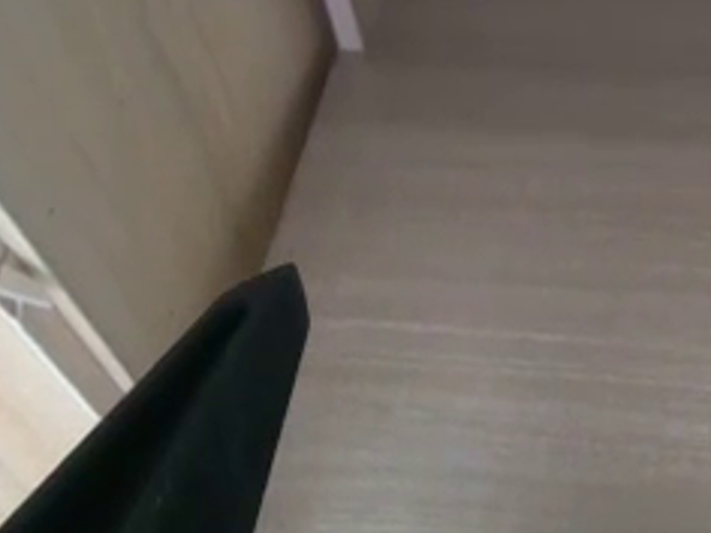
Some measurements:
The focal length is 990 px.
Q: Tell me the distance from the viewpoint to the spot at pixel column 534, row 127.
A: 56.6cm
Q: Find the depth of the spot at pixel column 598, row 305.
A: 48.4cm
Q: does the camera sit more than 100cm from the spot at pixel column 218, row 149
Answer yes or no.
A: no
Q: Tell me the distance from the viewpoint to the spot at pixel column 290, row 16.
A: 59.3cm
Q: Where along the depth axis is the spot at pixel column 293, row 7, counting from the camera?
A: 59.1cm
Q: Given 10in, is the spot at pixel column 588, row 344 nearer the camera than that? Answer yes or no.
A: no
